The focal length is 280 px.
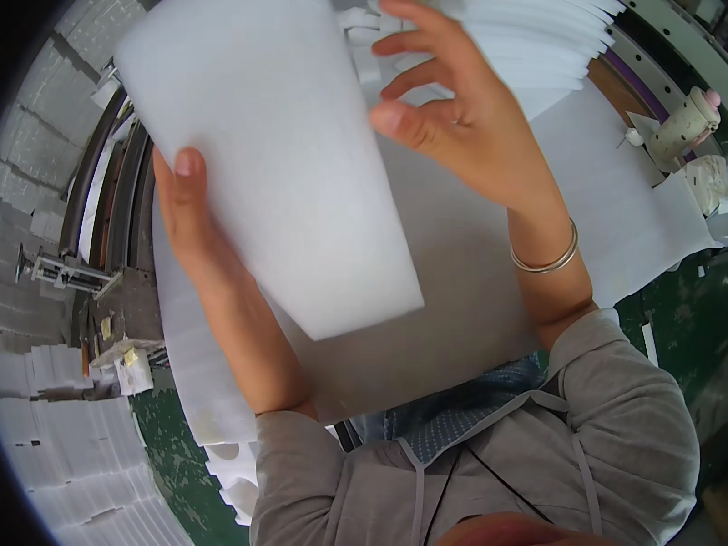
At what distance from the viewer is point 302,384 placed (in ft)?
1.02

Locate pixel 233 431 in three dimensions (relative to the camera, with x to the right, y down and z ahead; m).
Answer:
(-0.229, 0.259, 0.377)

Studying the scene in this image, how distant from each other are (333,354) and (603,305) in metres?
0.39

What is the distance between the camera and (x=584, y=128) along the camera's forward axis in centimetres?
33.5

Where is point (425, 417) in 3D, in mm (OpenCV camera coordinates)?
(88, 217, 371)

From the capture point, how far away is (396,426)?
400mm

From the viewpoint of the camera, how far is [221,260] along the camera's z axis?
0.15 meters

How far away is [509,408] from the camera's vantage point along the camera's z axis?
8.54 inches

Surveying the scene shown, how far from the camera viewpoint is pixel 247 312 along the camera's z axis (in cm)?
19.7

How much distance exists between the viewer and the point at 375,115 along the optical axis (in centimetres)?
11.0

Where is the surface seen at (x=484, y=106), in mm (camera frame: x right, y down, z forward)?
(54, -80, 105)

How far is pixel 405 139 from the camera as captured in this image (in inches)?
4.51

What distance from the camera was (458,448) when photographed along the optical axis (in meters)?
0.22
